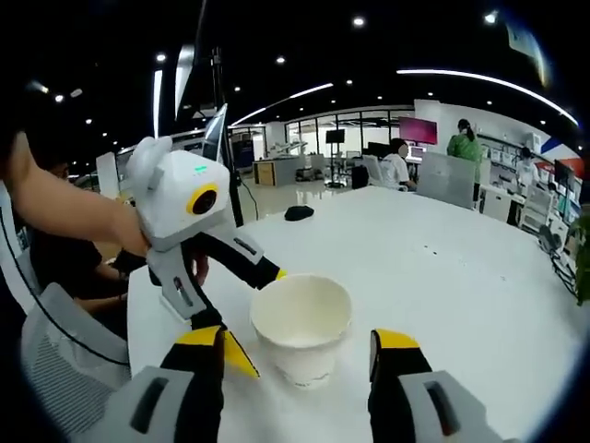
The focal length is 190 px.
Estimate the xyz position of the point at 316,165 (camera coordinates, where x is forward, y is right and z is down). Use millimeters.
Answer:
(5082, 566, -1952)

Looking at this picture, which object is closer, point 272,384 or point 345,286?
point 272,384

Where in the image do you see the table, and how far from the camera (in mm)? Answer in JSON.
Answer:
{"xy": [442, 258], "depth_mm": 349}

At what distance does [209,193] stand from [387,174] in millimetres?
2271

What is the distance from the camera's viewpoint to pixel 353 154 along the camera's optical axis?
4771 millimetres

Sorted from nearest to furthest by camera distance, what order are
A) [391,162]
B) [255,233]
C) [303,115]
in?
[255,233], [391,162], [303,115]

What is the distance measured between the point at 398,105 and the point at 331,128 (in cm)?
214.8

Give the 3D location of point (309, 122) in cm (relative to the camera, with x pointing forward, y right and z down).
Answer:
(500.3, 38.8, -336.4)

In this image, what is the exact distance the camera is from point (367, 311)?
25.8 cm

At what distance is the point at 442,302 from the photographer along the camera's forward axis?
241 mm

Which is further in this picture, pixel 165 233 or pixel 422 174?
pixel 422 174

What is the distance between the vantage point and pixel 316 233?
51.3 cm

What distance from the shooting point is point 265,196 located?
415.4cm

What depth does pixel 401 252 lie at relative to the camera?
39.4cm

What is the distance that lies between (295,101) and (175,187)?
6.100 m

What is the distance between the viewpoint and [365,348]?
0.660ft

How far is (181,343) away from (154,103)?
14.416 ft

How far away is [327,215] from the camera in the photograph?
0.635 m
